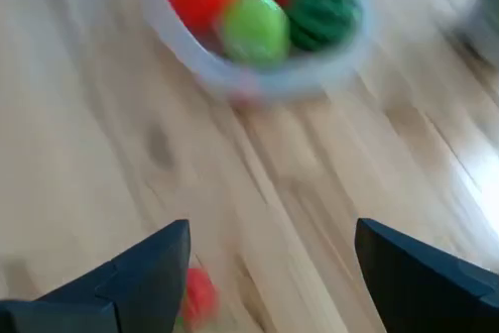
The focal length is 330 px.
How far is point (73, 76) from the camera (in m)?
0.242
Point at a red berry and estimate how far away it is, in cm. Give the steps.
Position in the image: (198, 295)
Endpoints: (197, 323), (204, 270)
Size in pixels = sqrt((204 - 197)^2 + (323 - 270)^2) = 53 px
Physical size ≈ 3.2 cm
Depth = focal length * physical size / size in pixels = 330 * 3.2 / 53 = 19.9 cm
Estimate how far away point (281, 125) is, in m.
0.266
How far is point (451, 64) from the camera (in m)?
0.340
